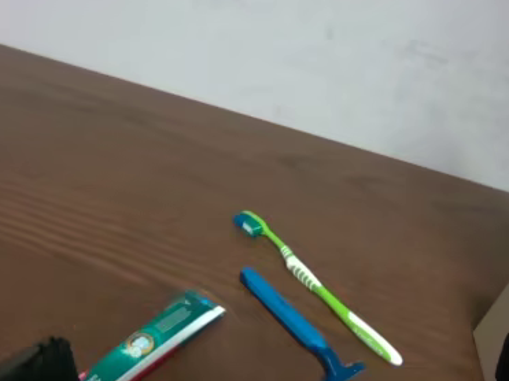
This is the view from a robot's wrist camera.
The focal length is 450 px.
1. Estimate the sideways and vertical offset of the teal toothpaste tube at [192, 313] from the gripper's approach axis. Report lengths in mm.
left: 56 millimetres and down: 126 millimetres
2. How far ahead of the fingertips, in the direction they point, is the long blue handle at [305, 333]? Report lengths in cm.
roughly 15.9 centimetres
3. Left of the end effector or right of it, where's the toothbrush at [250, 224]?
left
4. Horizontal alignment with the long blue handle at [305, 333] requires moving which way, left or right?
right
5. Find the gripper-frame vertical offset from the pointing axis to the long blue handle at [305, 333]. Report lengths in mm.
down: 141 millimetres
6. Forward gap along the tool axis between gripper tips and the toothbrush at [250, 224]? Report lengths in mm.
roughly 277 millimetres
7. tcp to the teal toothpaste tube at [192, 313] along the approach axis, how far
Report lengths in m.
roughly 0.162 metres
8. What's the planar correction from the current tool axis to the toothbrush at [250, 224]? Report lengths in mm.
left: 24 millimetres and down: 122 millimetres
